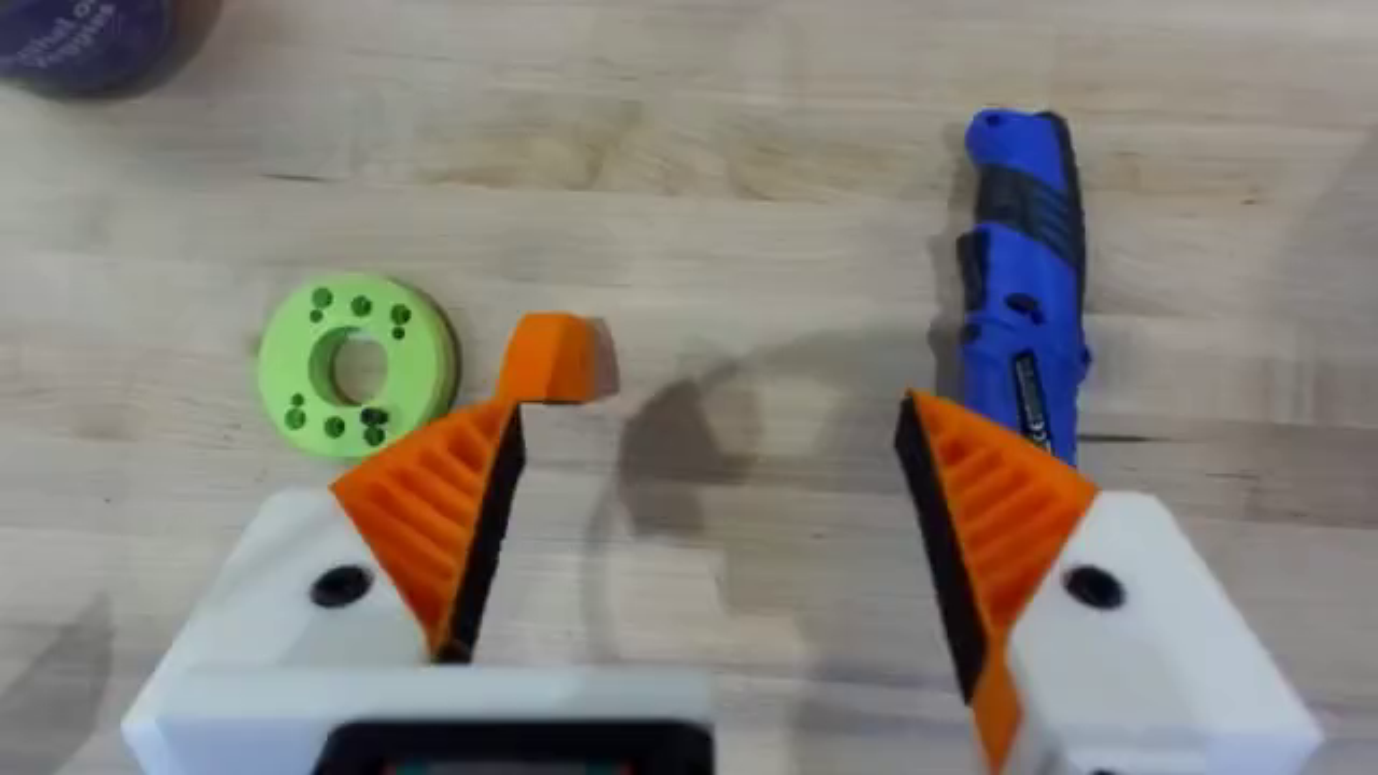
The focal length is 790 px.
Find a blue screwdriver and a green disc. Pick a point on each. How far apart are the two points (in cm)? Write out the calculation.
Blue screwdriver: at (1023, 268), depth ≈ 33.7 cm
Green disc: at (360, 367), depth ≈ 38.5 cm
Offset across the image ≈ 30.6 cm
Depth offset = 38.5 - 33.7 = 4.8 cm
Distance = √(offset across the image² + depth offset²) = √(30.6² + 4.8²) = 31.0 cm
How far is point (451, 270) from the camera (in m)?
0.386
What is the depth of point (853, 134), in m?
0.380
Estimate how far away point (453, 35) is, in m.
0.392
